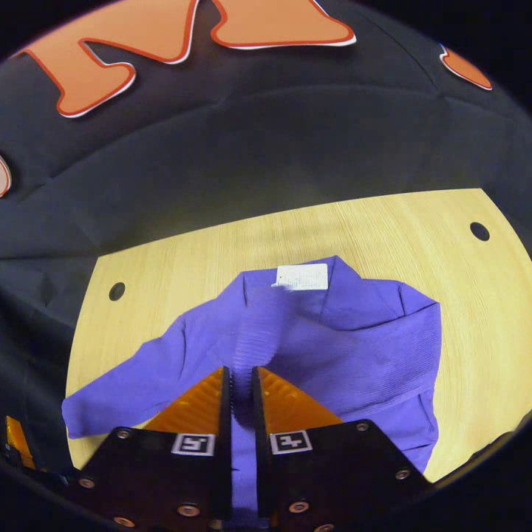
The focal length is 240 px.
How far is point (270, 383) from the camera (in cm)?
12.0
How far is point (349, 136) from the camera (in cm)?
26.1
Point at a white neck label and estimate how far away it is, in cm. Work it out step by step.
Position in the image: (302, 277)
Edges: (276, 278), (327, 276)
Size in the image = √((327 - 276)² + (278 - 276)²) = 51 px
Real size ≈ 8.5 cm
Depth = focal length · real size / size in the image = 240 · 8.5 / 51 = 40.0 cm
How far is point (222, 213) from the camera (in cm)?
47.8
